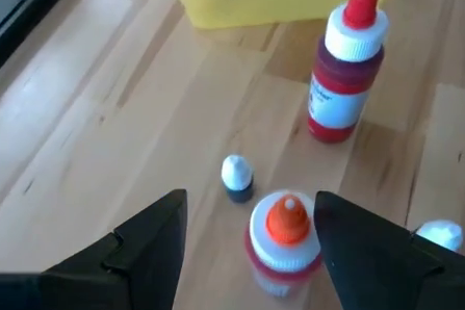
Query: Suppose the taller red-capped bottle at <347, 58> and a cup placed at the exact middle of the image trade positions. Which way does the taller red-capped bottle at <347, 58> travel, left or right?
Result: left
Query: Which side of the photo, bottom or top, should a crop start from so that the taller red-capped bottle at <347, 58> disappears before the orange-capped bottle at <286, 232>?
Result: top
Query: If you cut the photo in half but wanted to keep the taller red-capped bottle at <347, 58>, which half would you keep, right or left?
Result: right
